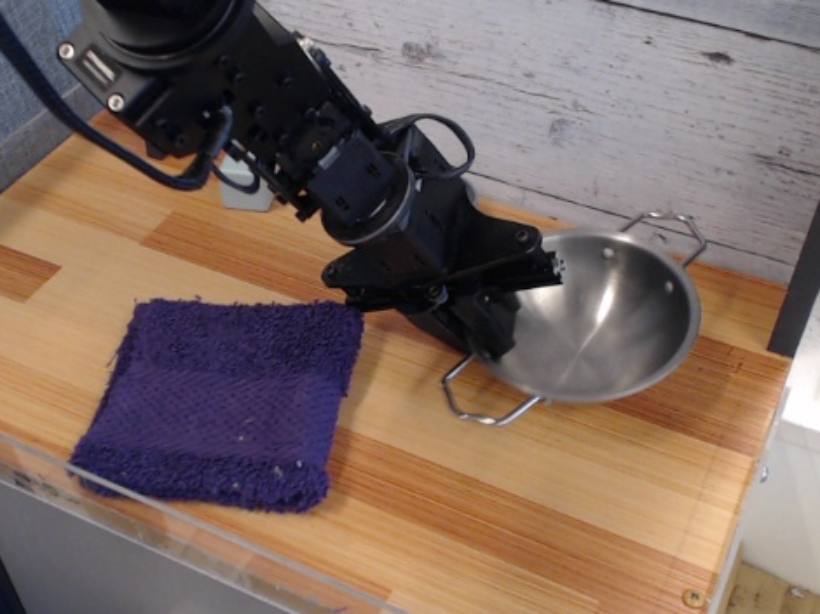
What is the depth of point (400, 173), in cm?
39.5
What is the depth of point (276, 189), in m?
0.367
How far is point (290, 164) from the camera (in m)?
0.377
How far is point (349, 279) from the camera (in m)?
0.450
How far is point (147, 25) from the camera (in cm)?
27.1
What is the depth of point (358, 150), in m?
0.374
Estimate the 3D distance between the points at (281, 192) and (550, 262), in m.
0.115
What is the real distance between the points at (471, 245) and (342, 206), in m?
0.063
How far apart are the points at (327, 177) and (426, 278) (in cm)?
7.2
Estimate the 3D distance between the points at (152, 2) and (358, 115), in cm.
13.0
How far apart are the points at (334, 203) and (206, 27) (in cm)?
11.8
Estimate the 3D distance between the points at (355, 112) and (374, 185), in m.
0.027
